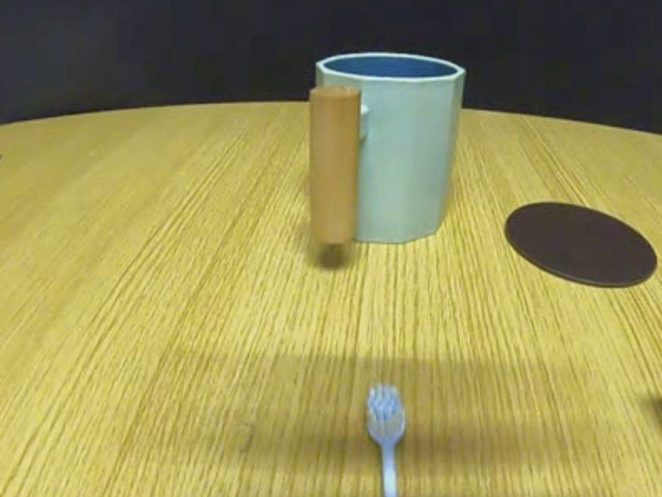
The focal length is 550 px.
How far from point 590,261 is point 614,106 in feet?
1.127

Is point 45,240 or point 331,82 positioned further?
point 45,240

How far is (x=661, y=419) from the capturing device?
0.181 meters

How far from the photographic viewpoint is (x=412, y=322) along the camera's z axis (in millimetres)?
244

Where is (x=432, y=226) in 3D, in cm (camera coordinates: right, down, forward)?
(5.9, -1.5, 31.0)

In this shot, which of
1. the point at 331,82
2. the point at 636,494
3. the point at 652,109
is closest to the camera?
the point at 636,494

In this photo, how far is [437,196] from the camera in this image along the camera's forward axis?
0.980 ft

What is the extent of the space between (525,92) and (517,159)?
162mm

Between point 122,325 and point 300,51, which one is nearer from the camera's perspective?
point 122,325

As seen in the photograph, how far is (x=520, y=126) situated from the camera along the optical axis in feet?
1.673

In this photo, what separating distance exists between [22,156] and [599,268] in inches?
21.43

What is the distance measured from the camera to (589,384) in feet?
0.664

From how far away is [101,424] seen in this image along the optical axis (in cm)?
19.3

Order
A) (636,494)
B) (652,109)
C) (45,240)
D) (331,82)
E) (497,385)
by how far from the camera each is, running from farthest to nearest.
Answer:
(652,109) > (45,240) > (331,82) > (497,385) > (636,494)

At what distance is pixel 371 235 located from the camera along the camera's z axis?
299 mm

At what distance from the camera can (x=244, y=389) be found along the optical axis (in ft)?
0.686

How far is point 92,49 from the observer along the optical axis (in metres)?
0.559

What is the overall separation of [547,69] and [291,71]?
272 mm

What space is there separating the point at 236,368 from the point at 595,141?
1.444 feet

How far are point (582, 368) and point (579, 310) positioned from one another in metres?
0.047

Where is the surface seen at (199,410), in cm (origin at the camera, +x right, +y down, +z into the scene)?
(-5.4, 7.1, 19.9)

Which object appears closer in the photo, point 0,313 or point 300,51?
point 0,313

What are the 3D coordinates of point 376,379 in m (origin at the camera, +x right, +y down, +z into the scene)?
(0.018, 0.060, 0.212)
